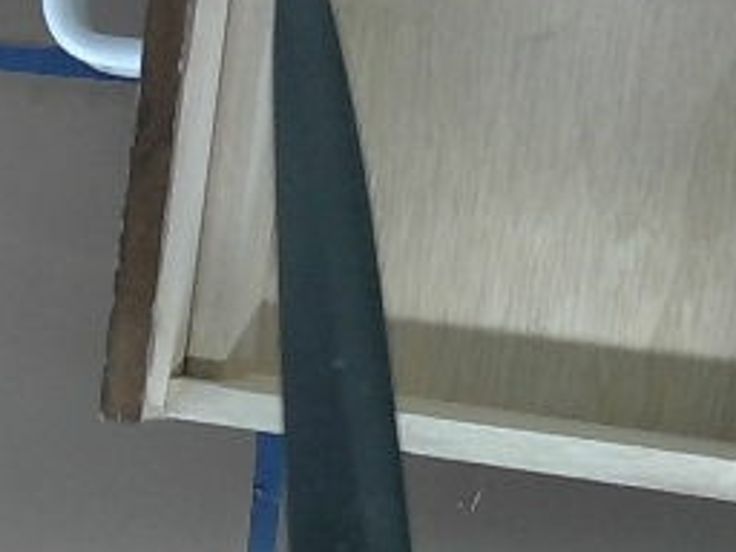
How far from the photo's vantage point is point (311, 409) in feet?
0.514

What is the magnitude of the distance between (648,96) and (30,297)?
0.229 metres

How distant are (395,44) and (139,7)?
0.484 feet

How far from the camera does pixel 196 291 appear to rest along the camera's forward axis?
0.312 meters

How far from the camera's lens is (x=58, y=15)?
316 millimetres

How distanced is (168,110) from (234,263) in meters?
0.051

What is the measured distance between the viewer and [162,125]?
0.937ft

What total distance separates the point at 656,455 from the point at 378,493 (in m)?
0.151

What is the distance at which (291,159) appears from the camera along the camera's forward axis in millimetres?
170

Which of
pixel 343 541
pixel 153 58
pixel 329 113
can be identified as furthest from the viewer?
pixel 153 58

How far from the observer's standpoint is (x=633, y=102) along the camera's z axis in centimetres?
34.0

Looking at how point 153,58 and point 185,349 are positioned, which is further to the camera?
point 185,349

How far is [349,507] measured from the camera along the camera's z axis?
150mm

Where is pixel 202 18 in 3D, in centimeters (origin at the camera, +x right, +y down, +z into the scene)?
(-3.6, -5.6, 29.2)

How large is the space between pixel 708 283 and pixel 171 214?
137 millimetres

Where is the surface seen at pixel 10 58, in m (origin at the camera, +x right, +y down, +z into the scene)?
(-0.125, -0.076, 0.461)

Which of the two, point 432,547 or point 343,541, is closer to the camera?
point 343,541

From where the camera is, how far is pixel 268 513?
461 mm

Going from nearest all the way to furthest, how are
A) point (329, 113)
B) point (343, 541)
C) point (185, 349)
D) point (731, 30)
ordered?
point (343, 541) < point (329, 113) < point (185, 349) < point (731, 30)

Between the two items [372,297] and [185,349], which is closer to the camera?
[372,297]

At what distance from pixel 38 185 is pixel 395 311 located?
17.3 centimetres

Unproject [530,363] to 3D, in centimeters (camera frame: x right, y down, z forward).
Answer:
(4.1, 2.2, 34.2)

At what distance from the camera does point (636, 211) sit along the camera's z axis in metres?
0.340
